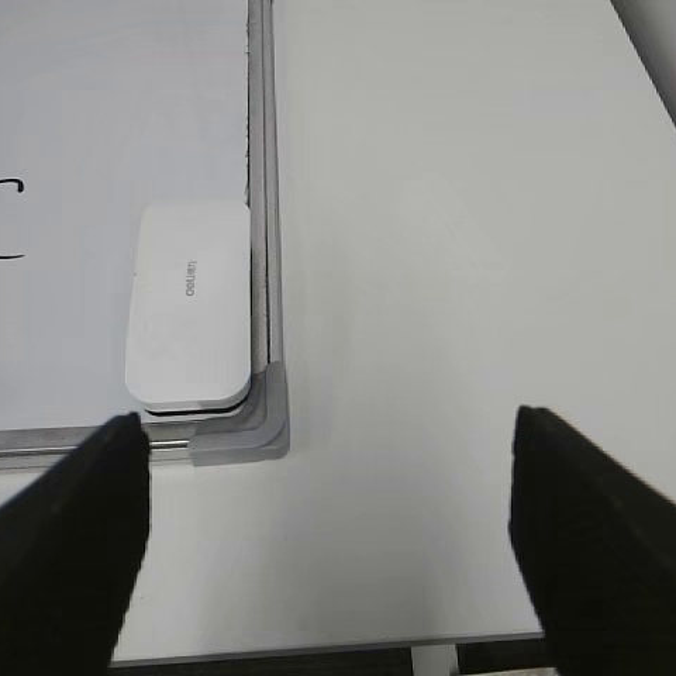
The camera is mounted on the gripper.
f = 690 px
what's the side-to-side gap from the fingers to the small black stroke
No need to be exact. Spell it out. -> nineteen centimetres to the left
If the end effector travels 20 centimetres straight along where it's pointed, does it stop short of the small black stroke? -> yes
